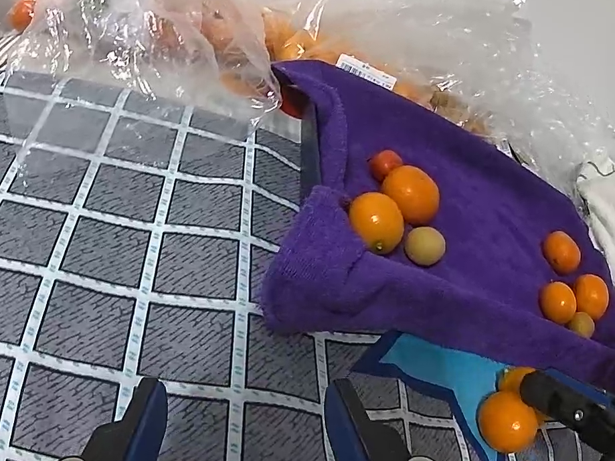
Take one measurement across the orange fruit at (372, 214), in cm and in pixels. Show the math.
Physical size ~ 3.4 cm
Edge pixels: (358, 195), (396, 245)
Apparent size = sqrt((396 - 358)**2 + (245 - 195)**2) = 63 px
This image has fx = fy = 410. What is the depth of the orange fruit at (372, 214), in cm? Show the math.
Distance = focal length * physical size / apparent size = 410 * 3.4 / 63 = 22.1 cm
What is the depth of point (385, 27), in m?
0.335
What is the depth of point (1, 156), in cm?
18.7
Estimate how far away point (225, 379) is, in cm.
16.1
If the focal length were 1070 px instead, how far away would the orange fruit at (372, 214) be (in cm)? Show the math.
Distance = focal length * physical size / apparent size = 1070 * 3.4 / 63 = 57.7 cm
